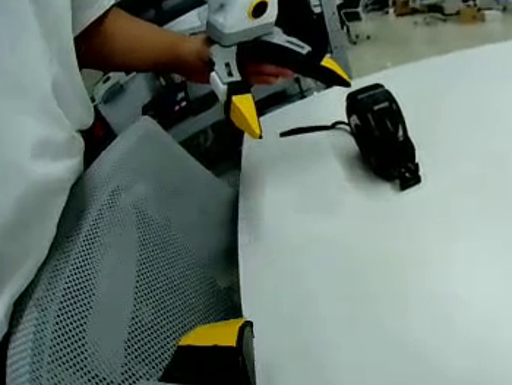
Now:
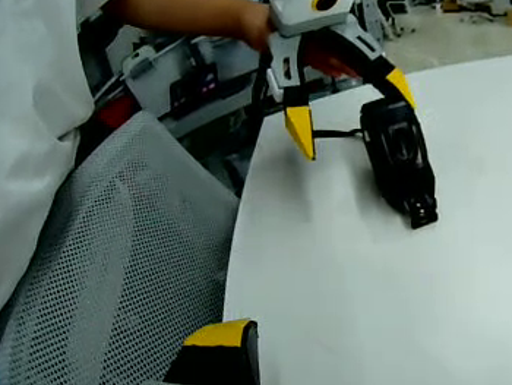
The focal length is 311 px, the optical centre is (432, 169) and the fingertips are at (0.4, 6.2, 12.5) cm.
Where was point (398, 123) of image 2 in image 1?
[381, 103]
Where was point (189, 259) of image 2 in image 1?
[198, 254]
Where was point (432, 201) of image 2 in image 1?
[415, 167]
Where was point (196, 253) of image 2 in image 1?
[204, 248]
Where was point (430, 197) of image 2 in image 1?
[413, 164]
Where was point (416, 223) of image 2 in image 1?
[403, 184]
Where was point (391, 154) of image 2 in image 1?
[377, 128]
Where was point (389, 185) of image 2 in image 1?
[376, 157]
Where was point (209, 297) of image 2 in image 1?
[222, 286]
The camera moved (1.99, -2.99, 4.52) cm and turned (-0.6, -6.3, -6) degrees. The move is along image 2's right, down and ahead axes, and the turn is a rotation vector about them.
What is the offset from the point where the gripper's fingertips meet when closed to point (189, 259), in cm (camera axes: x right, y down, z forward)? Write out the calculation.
Same point in image 1: (198, 254)
Lens distortion: too large to triangulate
Depth by eye: about 22.2 cm
Right of the camera: about -23.5 cm
Down from the camera: about 8.7 cm
Offset = (right, down, depth) - fingertips = (-23.5, 8.7, 22.2) - (0.4, 6.2, 12.5) = (-23.9, 2.5, 9.7) cm
Would the fingertips close on that exact spot? no
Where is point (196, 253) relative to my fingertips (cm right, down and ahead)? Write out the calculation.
Same point in image 1: (204, 248)
Lens distortion: too large to triangulate
Depth by eye: about 23.6 cm
Right of the camera: about -23.6 cm
Down from the camera: about 8.4 cm
Offset = (right, down, depth) - fingertips = (-23.6, 8.4, 23.6) - (0.4, 6.2, 12.5) = (-24.0, 2.2, 11.1) cm
Would the fingertips close on that exact spot? no
